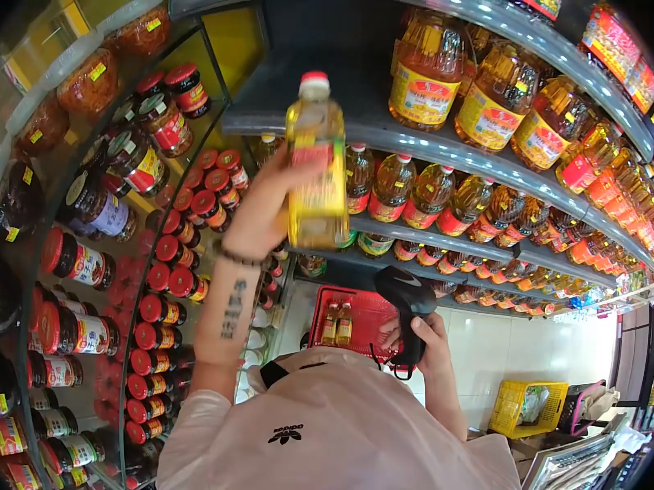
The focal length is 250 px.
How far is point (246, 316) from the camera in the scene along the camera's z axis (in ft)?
1.12

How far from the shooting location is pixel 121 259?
0.50 meters

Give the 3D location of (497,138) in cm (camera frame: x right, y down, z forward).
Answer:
(31.0, -19.6, 34.8)

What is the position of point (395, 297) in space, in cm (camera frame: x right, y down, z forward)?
(10.0, 7.5, 35.1)

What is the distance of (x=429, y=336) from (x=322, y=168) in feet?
0.90

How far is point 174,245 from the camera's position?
518 millimetres

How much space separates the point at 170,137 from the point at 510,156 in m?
0.68

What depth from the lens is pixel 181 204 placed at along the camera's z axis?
1.819 ft

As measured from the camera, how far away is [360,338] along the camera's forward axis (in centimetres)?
129.5

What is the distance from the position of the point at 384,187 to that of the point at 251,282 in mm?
445

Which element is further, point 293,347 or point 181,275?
point 293,347

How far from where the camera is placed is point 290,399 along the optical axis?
32.6 cm

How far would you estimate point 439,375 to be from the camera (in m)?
0.34

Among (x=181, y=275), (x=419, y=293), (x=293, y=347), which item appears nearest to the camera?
(x=419, y=293)

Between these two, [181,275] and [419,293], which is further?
[181,275]

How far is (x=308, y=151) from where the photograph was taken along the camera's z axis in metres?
0.24

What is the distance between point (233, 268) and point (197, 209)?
0.37m

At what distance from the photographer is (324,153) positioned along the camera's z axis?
0.791 feet

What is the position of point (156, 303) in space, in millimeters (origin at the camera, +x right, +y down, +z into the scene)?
(-387, 131, 465)

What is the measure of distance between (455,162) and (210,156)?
624mm

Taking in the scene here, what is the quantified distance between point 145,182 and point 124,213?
2.48 inches

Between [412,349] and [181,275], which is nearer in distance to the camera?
[412,349]

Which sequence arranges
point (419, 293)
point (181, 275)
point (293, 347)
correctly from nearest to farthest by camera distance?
point (419, 293)
point (181, 275)
point (293, 347)
